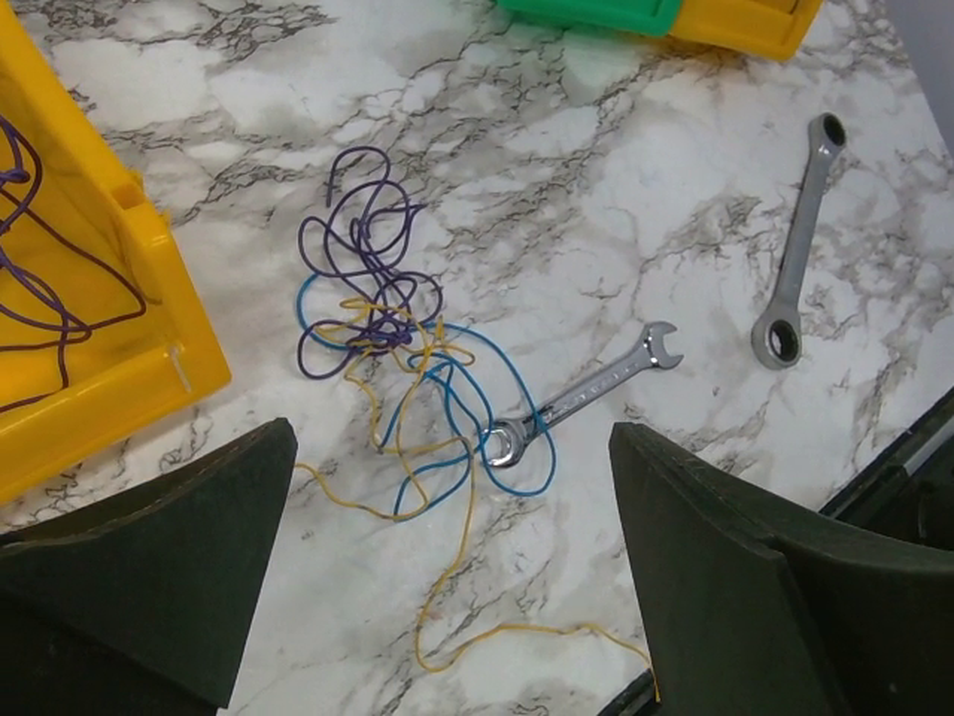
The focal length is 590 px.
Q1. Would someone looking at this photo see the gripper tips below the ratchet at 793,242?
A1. Yes.

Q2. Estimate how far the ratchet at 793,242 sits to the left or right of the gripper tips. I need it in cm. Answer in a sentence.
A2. It's 23.2cm to the right.

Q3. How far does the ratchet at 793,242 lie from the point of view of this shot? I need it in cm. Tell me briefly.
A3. 41.7cm.

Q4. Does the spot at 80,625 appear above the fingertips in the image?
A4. No.

